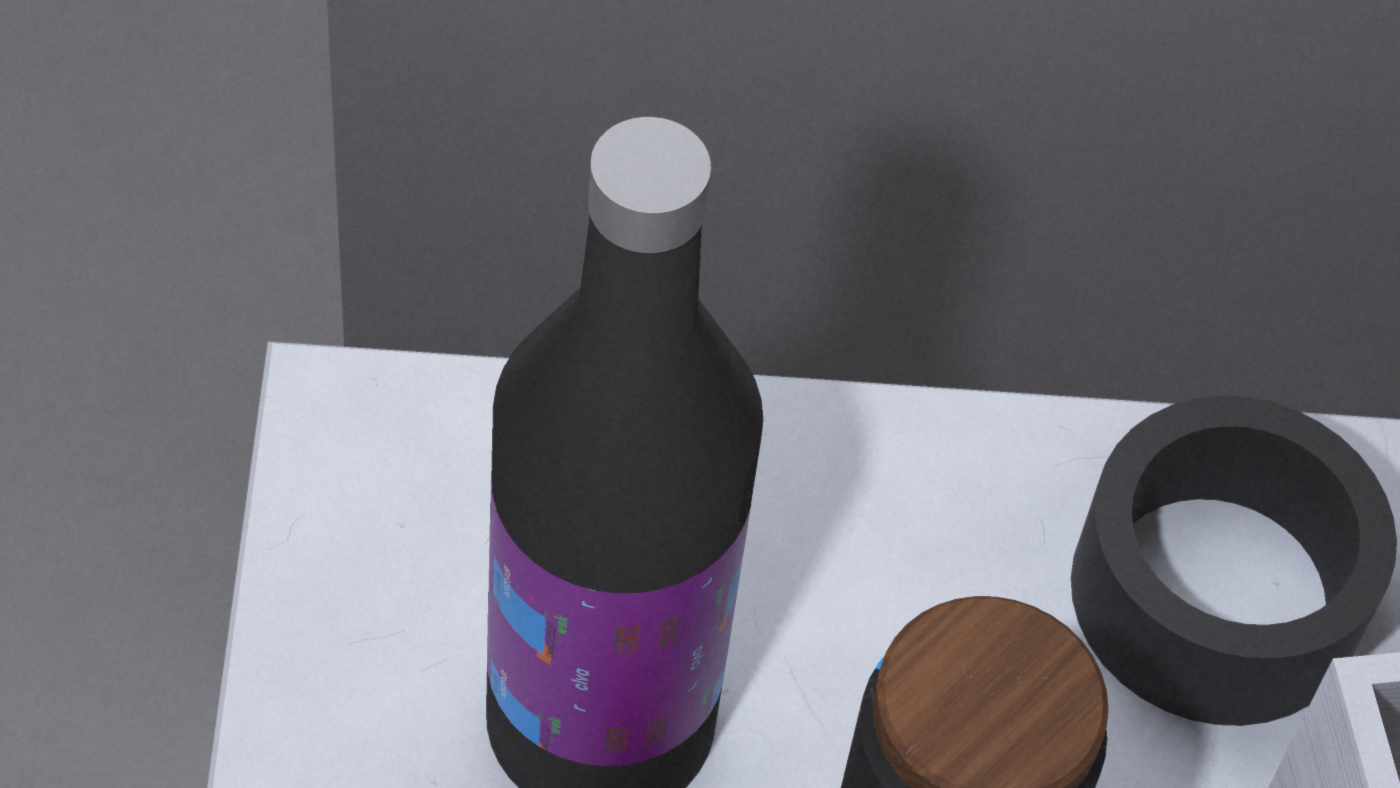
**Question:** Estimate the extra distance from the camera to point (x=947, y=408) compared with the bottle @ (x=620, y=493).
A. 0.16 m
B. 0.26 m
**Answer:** B.

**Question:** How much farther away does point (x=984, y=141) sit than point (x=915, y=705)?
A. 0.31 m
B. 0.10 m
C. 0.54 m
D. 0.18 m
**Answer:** C.

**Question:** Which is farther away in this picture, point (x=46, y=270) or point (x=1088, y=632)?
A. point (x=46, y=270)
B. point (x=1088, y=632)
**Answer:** A.

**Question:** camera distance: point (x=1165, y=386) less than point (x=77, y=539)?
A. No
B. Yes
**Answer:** B.

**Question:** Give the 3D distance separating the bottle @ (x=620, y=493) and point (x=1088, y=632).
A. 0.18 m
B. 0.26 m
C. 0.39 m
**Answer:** B.

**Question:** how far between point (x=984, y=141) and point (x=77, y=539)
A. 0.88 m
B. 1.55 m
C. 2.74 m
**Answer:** A.

